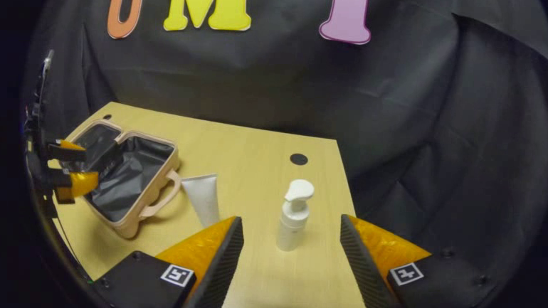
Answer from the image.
checking depth order, pixel 276,11 or pixel 358,144 nearer the camera?
=> Pixel 276,11
Is pixel 95,109 nearer the camera than pixel 487,183 is? Return a boolean.
=> False
Tell me how far into the scene pixel 236,124 sits, measured from the camera. Give it in m.
=> 0.847 m
Could you tell me how far apart pixel 391,168 and pixel 358,144 really are? Give it in m.
=> 0.235 m
Estimate how far from the lens pixel 391,168 is. Give it in m.
=> 0.934 m
depth from camera for pixel 188,88
Give it in m.
=> 0.772 m
